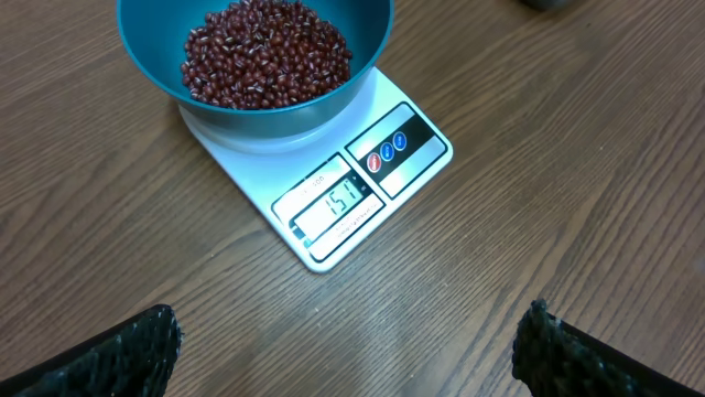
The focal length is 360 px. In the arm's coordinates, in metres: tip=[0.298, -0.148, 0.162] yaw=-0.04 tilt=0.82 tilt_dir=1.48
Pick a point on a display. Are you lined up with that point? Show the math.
Display: at (342, 197)
Spot straight below the gripper: (338, 332)
Error right in the image ≈ -0.001 m
Error up in the image ≈ 0.095 m
Image right, in the arm's axes = (cos(yaw), sin(yaw)) = (cos(-0.04), sin(-0.04)) = (0.999, -0.040)
Image up, in the arm's axes = (-sin(yaw), cos(yaw)) = (0.040, 0.999)
Move = error right × image right + error up × image up = -0.001 × (0.999, -0.040) + 0.095 × (0.040, 0.999) = (0.003, 0.095) m
New position = tip + move = (0.298, -0.148) + (0.003, 0.095) = (0.301, -0.053) m
Distance to move = √(0.003² + 0.095²) = 0.095 m
Lined up (within 0.02 m)? 0.095 ≥ 0.02, so no
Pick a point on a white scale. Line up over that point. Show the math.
White scale: at (326, 180)
Spot straight below the gripper: (338, 332)
Error right in the image ≈ -0.012 m
Error up in the image ≈ 0.108 m
Image right, in the arm's axes = (cos(yaw), sin(yaw)) = (cos(-0.04), sin(-0.04)) = (0.999, -0.040)
Image up, in the arm's axes = (-sin(yaw), cos(yaw)) = (0.040, 0.999)
Move = error right × image right + error up × image up = -0.012 × (0.999, -0.040) + 0.108 × (0.040, 0.999) = (-0.008, 0.108) m
New position = tip + move = (0.298, -0.148) + (-0.008, 0.108) = (0.290, -0.040) m
Distance to move = √((-0.008)² + 0.108²) = 0.108 m
Lined up to begin with (within 0.02 m)? 0.108 ≥ 0.02, so no
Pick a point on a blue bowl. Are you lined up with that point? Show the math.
Blue bowl: at (155, 21)
Spot straight below the gripper: (338, 332)
Error right in the image ≈ -0.131 m
Error up in the image ≈ 0.195 m
Image right, in the arm's axes = (cos(yaw), sin(yaw)) = (cos(-0.04), sin(-0.04)) = (0.999, -0.040)
Image up, in the arm's axes = (-sin(yaw), cos(yaw)) = (0.040, 0.999)
Move = error right × image right + error up × image up = -0.131 × (0.999, -0.040) + 0.195 × (0.040, 0.999) = (-0.123, 0.200) m
New position = tip + move = (0.298, -0.148) + (-0.123, 0.200) = (0.175, 0.052) m
Distance to move = √((-0.123)² + 0.200²) = 0.235 m
Lined up (within 0.02 m)? 0.235 ≥ 0.02, so no
